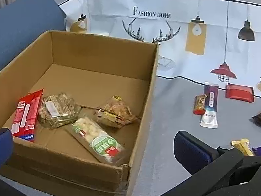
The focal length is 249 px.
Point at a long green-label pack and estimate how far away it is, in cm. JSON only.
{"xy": [99, 140], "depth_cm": 40.8}
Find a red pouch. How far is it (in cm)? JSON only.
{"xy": [239, 92], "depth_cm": 56.5}
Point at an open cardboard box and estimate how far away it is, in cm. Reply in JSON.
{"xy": [70, 163], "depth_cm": 30.9}
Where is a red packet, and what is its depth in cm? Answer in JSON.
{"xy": [27, 113], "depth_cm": 46.7}
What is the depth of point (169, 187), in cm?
38.0
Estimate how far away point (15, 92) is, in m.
0.518
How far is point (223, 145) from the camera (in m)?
0.442
